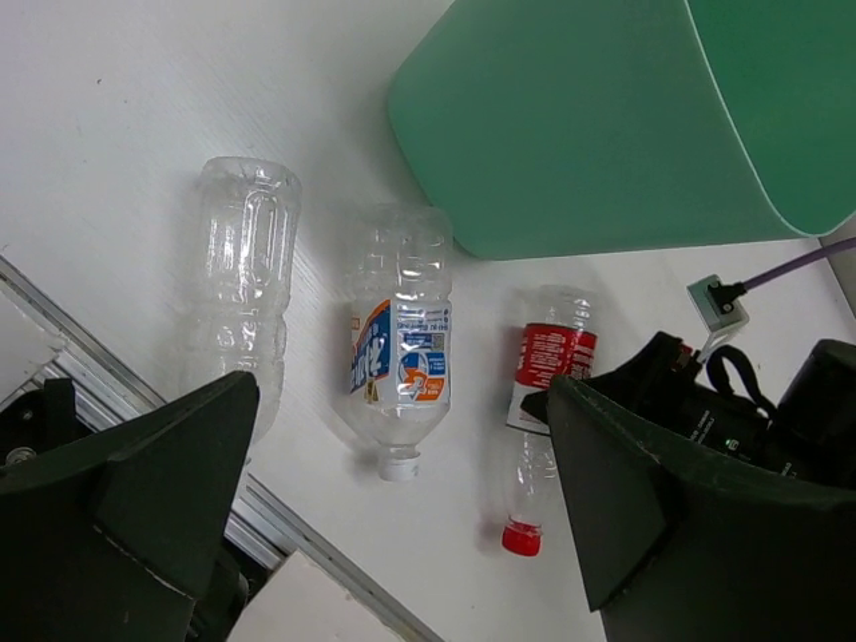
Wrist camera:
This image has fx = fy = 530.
* **TCP lateral offset to the mint-green bin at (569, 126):** right: 8.1cm
* **the mint-green bin distance from viewpoint:** 26.4cm
